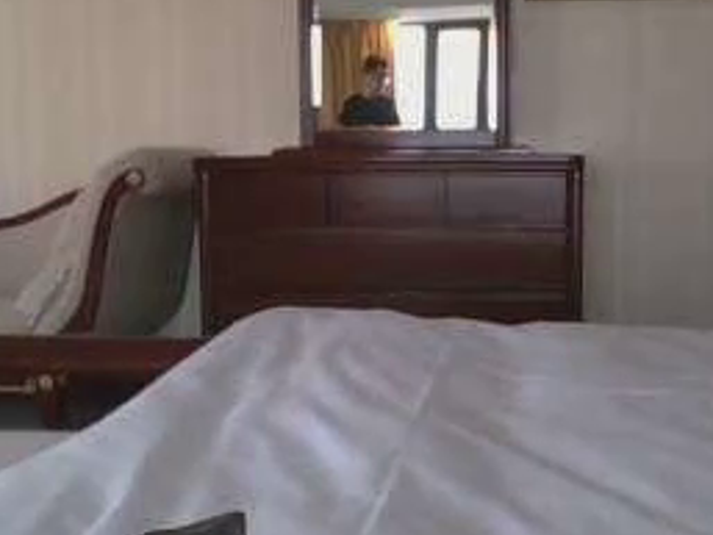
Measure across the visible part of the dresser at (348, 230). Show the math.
Actual span: about 113.3 cm
Edges: (198, 235), (580, 223)
Span in pixels = sqrt((580 - 198)^2 + (235 - 223)^2) = 382 px
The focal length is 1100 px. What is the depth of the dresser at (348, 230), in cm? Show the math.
Depth = focal length * actual span / span in pixels = 1100 * 113.3 / 382 = 326.3 cm
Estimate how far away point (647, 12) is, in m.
3.521
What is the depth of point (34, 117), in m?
3.756
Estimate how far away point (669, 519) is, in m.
0.811
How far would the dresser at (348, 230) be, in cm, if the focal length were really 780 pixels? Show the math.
Depth = focal length * actual span / span in pixels = 780 * 113.3 / 382 = 231.3 cm
